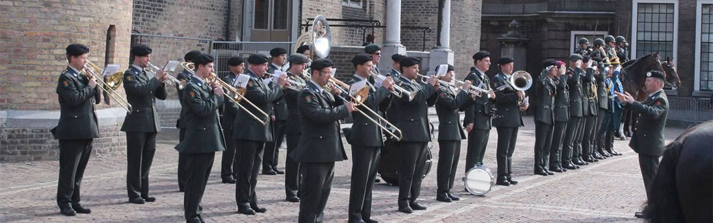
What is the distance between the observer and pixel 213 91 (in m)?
9.56

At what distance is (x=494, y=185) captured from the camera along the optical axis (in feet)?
44.4

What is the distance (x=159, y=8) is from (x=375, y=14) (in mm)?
9018

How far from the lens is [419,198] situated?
39.5 feet

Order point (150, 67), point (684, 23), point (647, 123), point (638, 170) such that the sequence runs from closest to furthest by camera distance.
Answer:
point (647, 123), point (150, 67), point (638, 170), point (684, 23)

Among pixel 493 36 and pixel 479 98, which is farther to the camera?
pixel 493 36

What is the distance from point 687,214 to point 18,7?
39.0ft

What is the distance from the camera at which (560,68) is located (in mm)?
14938

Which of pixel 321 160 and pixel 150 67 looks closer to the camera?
pixel 321 160

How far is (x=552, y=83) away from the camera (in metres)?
14.9

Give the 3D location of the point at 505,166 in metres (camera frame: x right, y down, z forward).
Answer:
(2.02, 0.74, 13.54)

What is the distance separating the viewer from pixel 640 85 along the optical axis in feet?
72.3

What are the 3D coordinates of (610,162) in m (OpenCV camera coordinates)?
(4.50, 0.91, 17.64)

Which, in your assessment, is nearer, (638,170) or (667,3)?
(638,170)

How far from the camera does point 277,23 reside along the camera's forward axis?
25.0 meters

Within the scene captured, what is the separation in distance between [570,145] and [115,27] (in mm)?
7495

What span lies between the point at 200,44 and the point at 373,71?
10.3 metres

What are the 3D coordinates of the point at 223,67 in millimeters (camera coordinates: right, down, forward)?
(-2748, -904, 20594)

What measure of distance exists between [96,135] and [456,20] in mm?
21364

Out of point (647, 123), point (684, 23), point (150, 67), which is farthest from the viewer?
point (684, 23)

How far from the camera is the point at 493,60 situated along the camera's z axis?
37.2m

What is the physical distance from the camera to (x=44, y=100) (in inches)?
579

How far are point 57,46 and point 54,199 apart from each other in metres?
4.24
